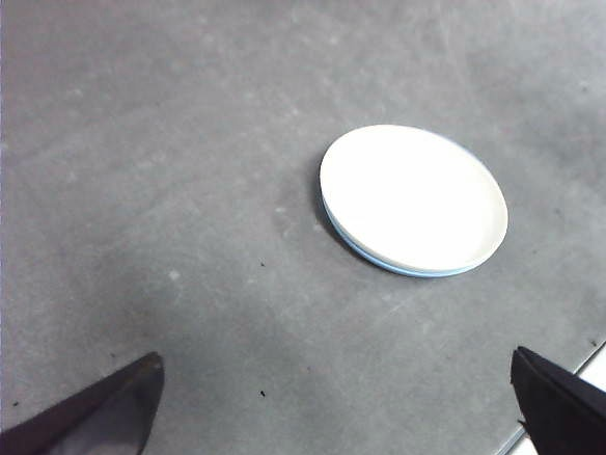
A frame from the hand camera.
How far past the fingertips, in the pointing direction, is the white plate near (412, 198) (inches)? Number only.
15.7

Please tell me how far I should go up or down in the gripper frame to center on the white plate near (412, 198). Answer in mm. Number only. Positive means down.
58

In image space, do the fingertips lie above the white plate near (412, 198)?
no

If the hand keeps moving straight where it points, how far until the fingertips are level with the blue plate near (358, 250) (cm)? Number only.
32.6

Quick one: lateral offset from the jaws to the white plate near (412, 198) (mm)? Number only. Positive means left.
-79

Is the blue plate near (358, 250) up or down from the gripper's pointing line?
down

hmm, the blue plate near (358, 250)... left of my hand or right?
right

